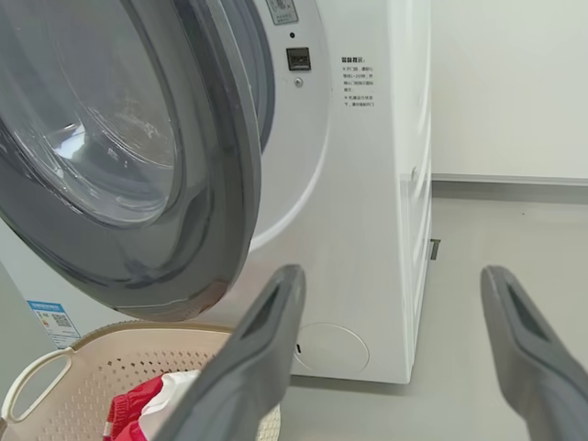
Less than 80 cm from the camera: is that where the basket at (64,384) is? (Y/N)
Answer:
Y
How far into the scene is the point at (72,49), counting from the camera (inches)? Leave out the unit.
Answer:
21.0
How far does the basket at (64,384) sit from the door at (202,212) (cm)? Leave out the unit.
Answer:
37.0
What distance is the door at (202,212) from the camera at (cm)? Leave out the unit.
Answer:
36.9
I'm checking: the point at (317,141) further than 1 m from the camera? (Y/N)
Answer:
N
